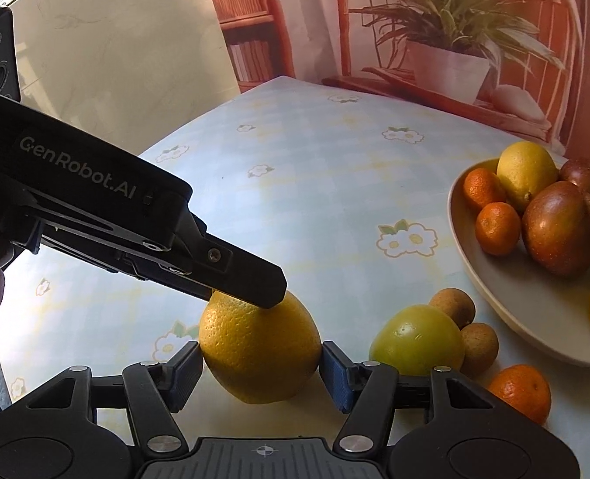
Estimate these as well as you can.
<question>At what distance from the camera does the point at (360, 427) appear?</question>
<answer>The camera depth at the point at (360, 427) is 6.2 centimetres.</answer>
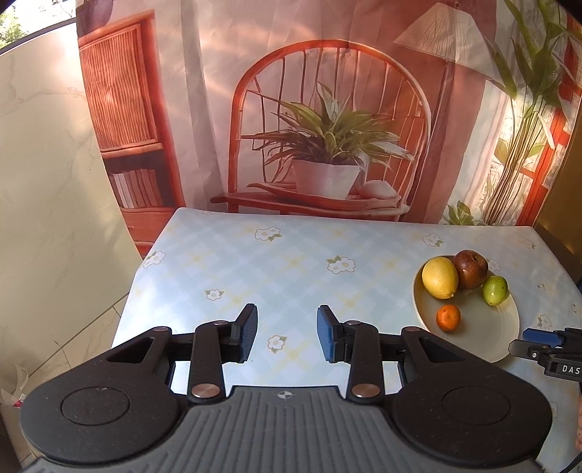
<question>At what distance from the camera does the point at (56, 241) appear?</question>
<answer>The camera depth at the point at (56, 241) is 59.8 centimetres.</answer>
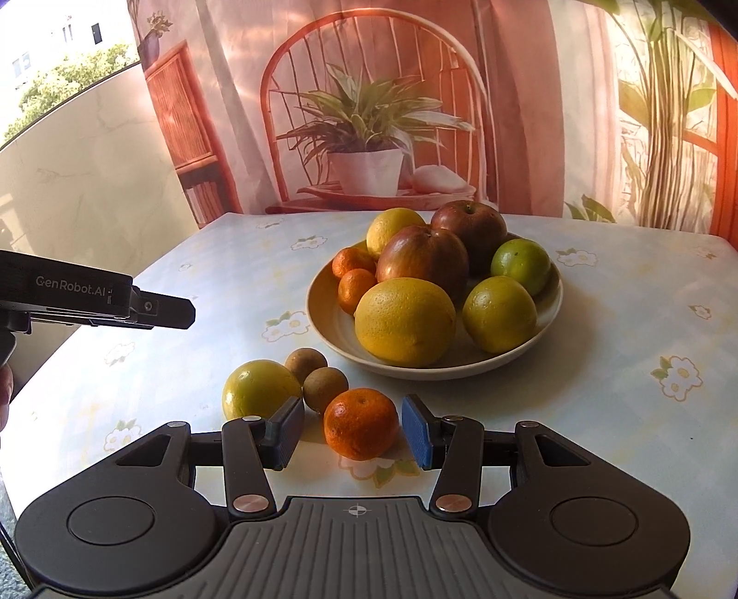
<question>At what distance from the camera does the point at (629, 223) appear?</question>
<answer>The camera depth at the point at (629, 223) is 42.2 centimetres.</answer>
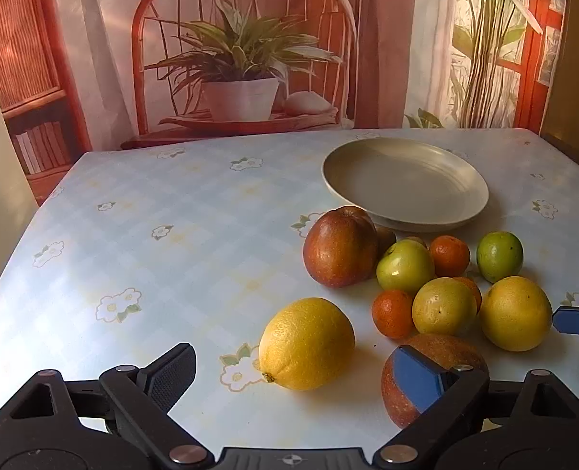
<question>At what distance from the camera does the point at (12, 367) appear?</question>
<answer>The camera depth at the point at (12, 367) is 22.1 centimetres.</answer>
